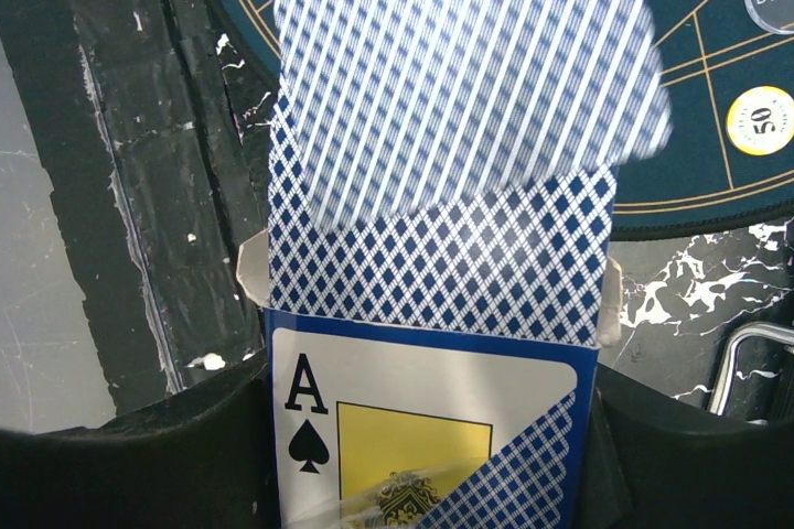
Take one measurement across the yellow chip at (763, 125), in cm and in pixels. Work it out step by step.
Actual span: about 4.0 cm
Endpoints: (763, 86), (763, 154)
Span in pixels = 154 - 86 = 68 px
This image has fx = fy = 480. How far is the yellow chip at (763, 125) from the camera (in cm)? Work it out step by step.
Depth = focal length * actual span / span in pixels = 480 * 4.0 / 68 = 28.2 cm
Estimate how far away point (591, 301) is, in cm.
7.8
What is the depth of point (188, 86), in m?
0.327
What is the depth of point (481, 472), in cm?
8.9
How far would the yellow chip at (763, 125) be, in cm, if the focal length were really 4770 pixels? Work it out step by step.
Depth = focal length * actual span / span in pixels = 4770 * 4.0 / 68 = 280.6 cm
